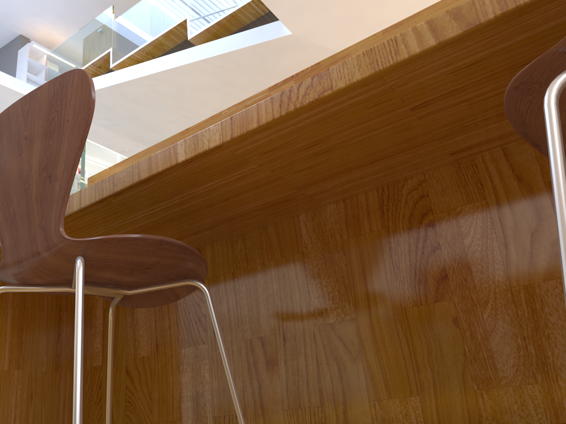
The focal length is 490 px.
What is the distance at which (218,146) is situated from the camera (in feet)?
3.02

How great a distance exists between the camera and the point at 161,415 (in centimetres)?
144

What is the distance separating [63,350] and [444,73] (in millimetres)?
1461

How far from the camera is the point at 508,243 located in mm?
1017

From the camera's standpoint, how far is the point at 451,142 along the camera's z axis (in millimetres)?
1017

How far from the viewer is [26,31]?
943cm

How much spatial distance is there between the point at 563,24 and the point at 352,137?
1.26 feet

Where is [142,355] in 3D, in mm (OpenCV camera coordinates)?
(-442, 451, 1540)

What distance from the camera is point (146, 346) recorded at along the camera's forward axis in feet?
5.05

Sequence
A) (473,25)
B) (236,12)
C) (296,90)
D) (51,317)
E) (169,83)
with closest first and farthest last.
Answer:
(473,25)
(296,90)
(51,317)
(236,12)
(169,83)

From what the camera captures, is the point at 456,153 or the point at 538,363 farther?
the point at 456,153

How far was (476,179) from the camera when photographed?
1.08 meters

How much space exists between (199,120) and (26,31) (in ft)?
14.8

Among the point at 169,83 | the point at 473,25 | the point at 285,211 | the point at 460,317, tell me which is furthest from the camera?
the point at 169,83

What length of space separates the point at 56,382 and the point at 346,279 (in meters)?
1.03

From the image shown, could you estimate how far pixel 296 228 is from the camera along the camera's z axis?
1323mm

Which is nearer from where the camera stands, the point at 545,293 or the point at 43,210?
the point at 43,210

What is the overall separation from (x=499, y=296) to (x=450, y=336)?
13 cm

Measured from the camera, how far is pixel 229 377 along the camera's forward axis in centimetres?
93

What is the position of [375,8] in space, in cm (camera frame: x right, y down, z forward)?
(89, -197, 472)

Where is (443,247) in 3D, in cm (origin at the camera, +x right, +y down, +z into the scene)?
(36, 8, 109)

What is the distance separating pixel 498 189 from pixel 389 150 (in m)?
0.25

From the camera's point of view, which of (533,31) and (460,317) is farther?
(460,317)
